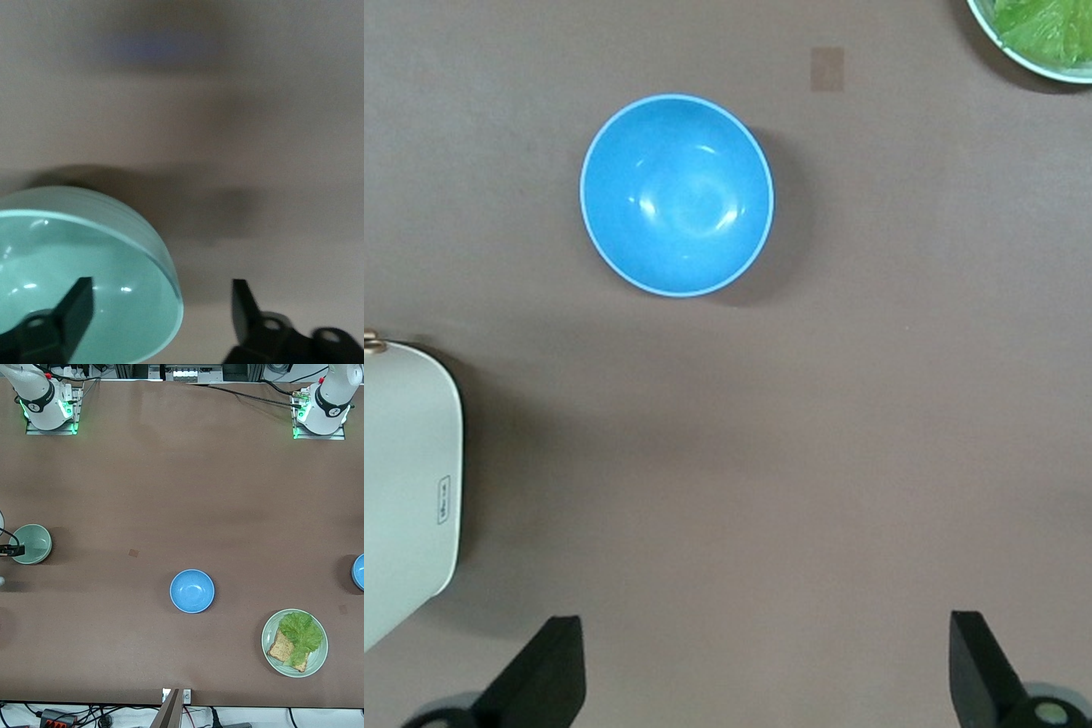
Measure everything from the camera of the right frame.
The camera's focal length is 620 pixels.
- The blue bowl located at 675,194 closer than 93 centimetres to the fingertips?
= yep
